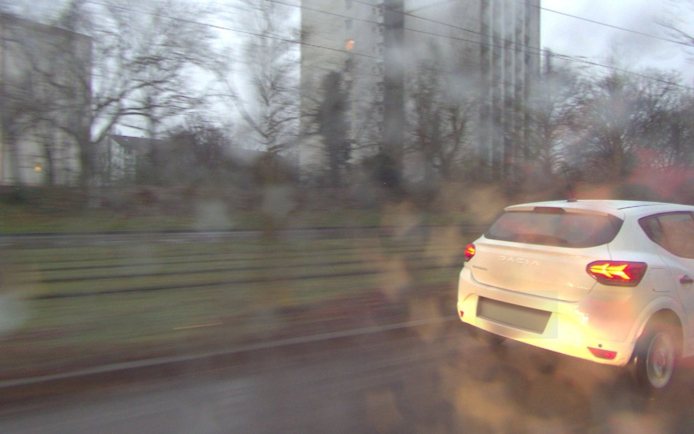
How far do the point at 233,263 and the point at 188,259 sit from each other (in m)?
1.09

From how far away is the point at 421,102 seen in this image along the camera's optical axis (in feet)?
111

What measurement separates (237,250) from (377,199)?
2087cm

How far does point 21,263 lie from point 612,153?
2672 cm

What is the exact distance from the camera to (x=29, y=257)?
34.3 feet

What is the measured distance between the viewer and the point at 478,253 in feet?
12.7

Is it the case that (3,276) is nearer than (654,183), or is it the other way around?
(3,276)

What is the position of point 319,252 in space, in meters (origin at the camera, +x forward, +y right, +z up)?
(12.29, -0.70, -0.84)

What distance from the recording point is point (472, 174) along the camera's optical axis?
4237cm

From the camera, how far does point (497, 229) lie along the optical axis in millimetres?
3866

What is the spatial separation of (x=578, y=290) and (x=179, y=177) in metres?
28.3

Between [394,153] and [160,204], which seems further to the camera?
[394,153]

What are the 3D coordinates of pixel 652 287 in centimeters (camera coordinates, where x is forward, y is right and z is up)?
(407, 236, -52)

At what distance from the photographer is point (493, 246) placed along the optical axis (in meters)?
3.83

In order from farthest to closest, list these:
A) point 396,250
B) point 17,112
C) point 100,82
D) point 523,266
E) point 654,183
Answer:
point 654,183 > point 100,82 > point 17,112 > point 396,250 > point 523,266

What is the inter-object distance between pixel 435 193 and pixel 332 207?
9.41m

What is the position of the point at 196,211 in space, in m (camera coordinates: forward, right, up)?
(25.11, -7.77, 0.24)

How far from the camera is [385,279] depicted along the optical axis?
815 centimetres

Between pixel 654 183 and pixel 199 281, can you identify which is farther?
pixel 654 183

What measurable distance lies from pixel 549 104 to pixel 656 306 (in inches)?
848

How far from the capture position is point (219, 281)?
7.83m

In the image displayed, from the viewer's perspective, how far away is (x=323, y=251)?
1232 centimetres

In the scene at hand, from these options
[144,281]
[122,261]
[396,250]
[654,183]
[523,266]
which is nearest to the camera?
[523,266]
